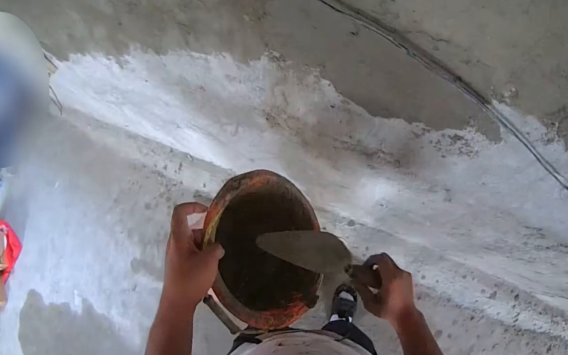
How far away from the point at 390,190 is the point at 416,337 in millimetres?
416

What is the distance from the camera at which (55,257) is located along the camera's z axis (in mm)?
1451

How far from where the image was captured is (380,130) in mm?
521

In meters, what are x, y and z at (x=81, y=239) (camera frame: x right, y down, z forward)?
(-1.236, 0.356, 1.502)

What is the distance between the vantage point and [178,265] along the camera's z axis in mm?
369

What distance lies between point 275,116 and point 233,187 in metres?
0.24

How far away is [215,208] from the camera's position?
446mm

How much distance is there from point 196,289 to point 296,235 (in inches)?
7.76

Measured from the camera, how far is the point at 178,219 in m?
0.39

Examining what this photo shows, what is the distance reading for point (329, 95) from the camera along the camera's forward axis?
0.49 meters

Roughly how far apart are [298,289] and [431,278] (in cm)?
102.8

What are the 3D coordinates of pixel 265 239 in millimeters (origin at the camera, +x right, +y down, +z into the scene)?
(-30, 102, 491)

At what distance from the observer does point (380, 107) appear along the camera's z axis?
45.7cm

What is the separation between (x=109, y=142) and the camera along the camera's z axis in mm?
1676

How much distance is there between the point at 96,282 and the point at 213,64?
5.032 ft

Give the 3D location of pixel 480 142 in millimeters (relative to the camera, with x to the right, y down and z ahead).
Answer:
(302, -59, 389)

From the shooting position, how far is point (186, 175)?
1592 mm

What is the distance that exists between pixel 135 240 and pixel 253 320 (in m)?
1.33
